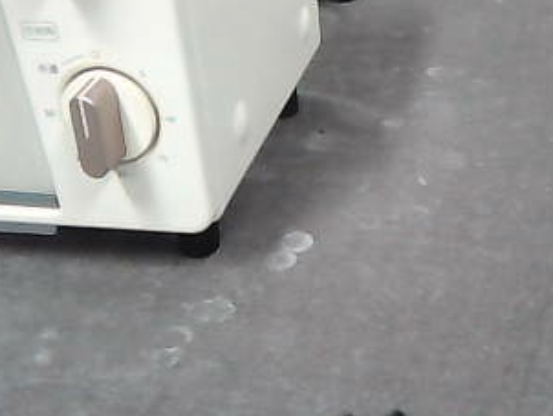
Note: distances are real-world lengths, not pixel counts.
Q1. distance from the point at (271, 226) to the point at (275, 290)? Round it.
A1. roughly 5 cm

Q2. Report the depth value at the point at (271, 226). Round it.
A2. roughly 39 cm

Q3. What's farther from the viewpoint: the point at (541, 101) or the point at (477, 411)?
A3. the point at (541, 101)

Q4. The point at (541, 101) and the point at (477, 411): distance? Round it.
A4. roughly 26 cm

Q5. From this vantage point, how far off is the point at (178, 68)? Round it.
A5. roughly 30 cm

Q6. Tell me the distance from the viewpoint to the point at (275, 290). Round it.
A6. roughly 34 cm

